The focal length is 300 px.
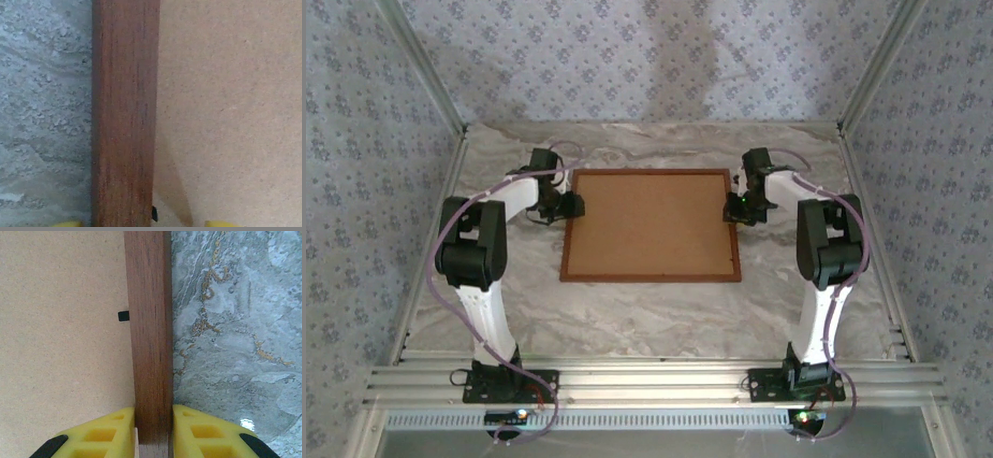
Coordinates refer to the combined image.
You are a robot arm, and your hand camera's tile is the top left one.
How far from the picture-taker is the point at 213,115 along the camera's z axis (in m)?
0.099

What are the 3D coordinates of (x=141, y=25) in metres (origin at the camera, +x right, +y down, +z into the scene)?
(-0.003, -0.022, 0.075)

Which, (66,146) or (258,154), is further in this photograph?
(258,154)

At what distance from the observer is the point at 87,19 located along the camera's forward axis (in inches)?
3.34

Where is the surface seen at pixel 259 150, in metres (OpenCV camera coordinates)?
(0.039, 0.013, 0.108)

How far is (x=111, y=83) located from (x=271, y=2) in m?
0.065

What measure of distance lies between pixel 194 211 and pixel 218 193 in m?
0.011

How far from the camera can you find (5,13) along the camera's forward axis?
0.257 feet

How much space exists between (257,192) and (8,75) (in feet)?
0.304

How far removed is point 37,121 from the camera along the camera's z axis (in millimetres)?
84

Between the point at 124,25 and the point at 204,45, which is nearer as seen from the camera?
the point at 124,25

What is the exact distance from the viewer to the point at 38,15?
3.18 inches

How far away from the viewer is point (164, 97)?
0.306 ft

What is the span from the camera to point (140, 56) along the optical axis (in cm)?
7.5

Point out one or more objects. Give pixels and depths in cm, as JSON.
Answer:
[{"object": "board", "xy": [272, 78], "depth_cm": 10.6}]

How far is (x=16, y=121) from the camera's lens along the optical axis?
0.082 m

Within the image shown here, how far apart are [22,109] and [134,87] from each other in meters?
0.033

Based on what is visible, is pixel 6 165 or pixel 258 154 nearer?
pixel 6 165
